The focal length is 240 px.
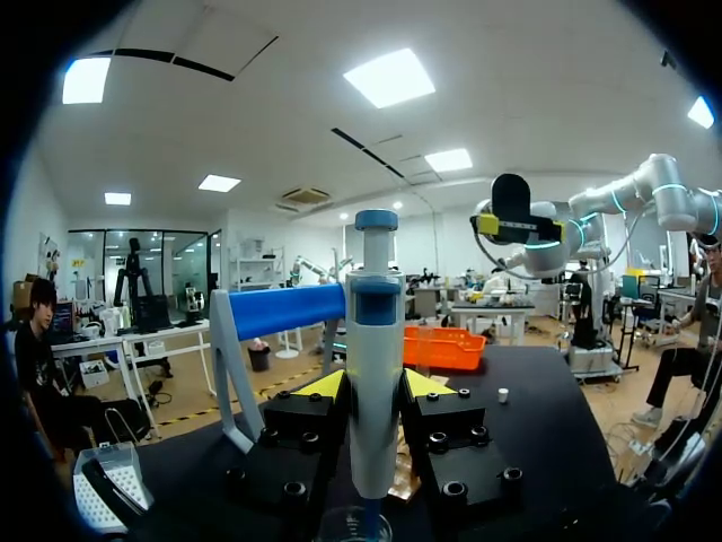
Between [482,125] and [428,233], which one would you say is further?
[428,233]

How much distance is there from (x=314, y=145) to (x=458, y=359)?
9.223 ft

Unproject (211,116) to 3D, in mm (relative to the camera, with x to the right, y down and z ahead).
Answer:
(-1565, -1616, 1503)

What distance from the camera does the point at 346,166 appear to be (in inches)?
125.06

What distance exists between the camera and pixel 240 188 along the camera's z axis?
338.5 cm

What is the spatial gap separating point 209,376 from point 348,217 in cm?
457.1

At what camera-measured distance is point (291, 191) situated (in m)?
3.92

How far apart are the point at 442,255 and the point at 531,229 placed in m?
5.25

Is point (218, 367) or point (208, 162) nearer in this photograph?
point (218, 367)

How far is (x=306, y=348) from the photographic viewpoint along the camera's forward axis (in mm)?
3345

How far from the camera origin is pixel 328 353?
549 millimetres

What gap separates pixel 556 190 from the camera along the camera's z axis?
3.33m

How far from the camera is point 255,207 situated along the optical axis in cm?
448.1

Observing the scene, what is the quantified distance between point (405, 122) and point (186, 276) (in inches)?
217.71

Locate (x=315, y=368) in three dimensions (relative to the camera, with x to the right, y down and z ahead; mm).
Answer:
(-655, 986, 2581)

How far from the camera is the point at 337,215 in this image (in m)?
5.43

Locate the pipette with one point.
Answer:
(375, 349)

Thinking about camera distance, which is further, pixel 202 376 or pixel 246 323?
pixel 202 376
